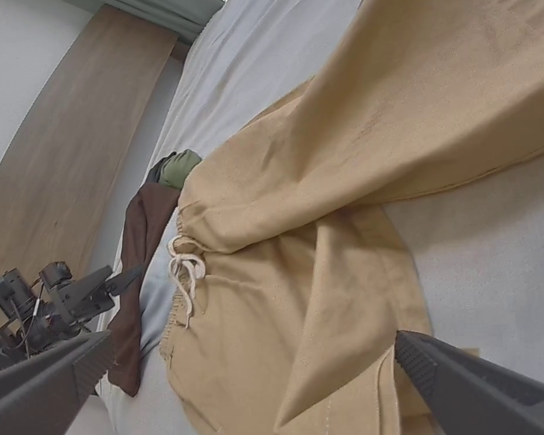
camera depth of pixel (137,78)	1074 mm.
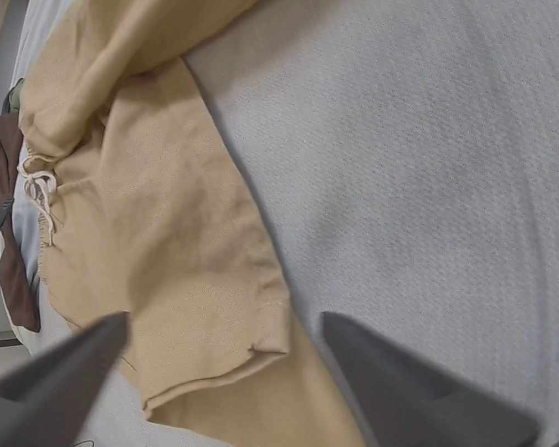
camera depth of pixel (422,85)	86 mm.
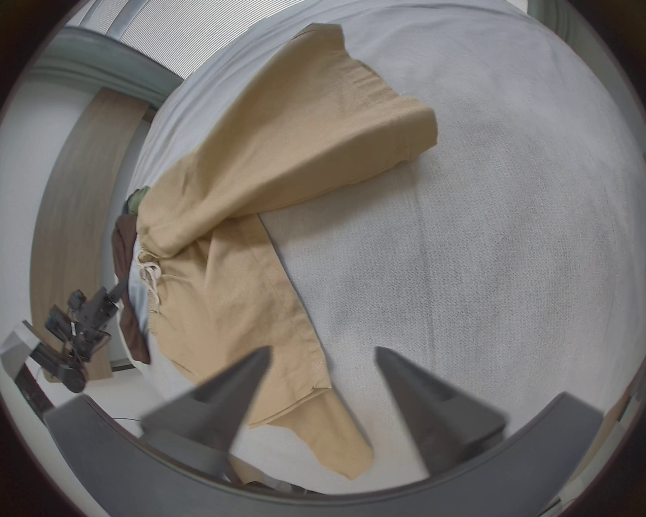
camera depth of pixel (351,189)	128 mm.
